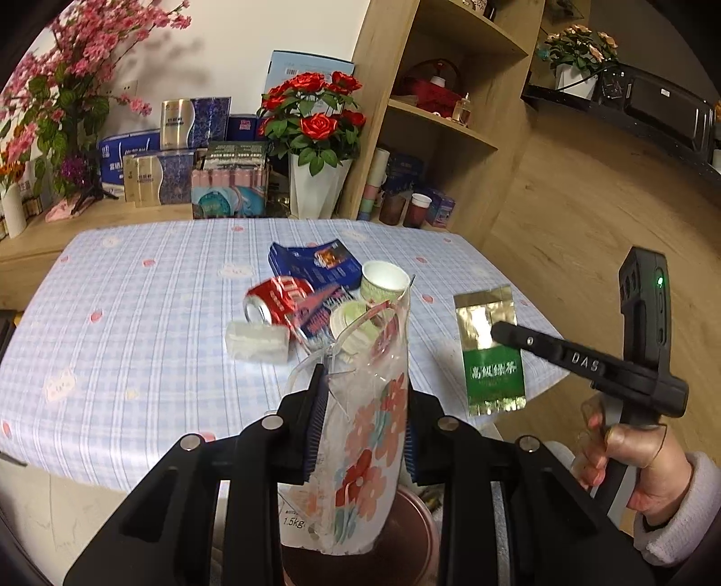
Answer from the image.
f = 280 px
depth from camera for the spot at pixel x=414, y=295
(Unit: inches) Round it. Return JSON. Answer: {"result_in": 22}
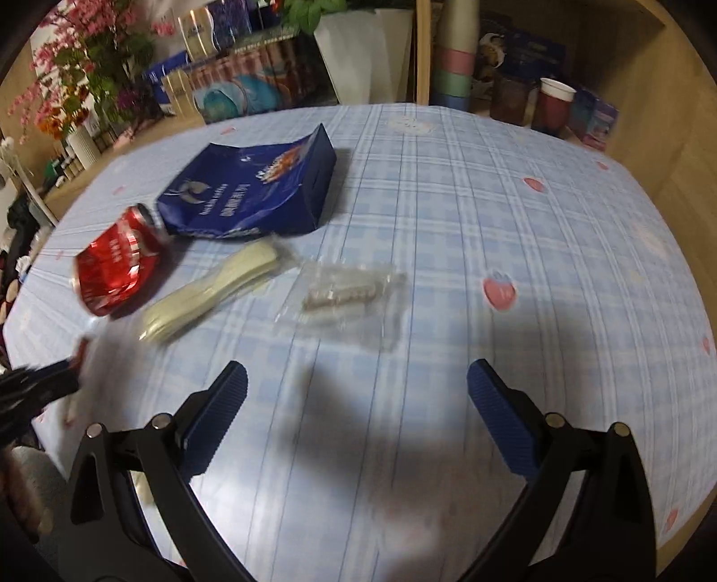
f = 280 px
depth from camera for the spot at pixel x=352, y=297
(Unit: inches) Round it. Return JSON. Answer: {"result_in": 7}
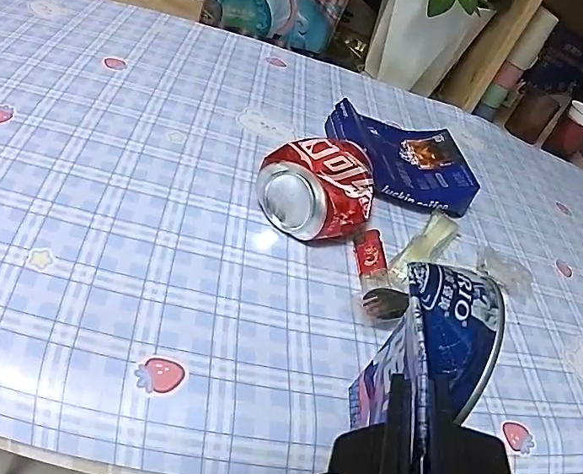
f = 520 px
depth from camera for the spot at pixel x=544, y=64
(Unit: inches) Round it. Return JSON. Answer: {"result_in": 38}
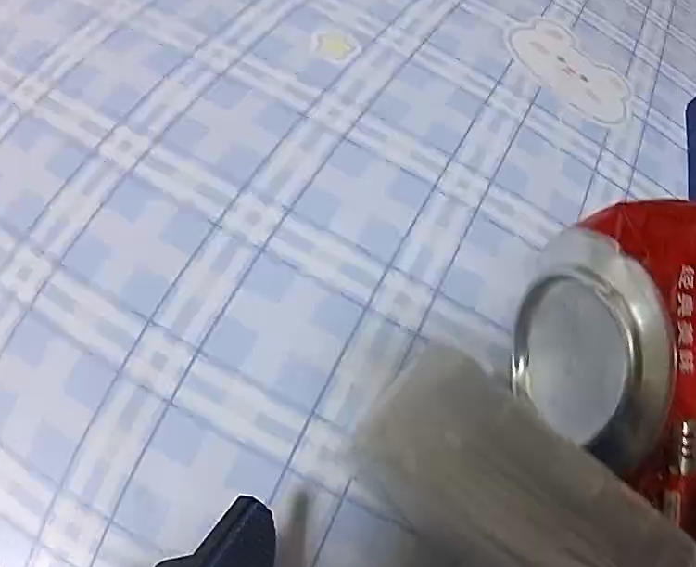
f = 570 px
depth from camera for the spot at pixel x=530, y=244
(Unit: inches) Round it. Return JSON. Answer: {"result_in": 7}
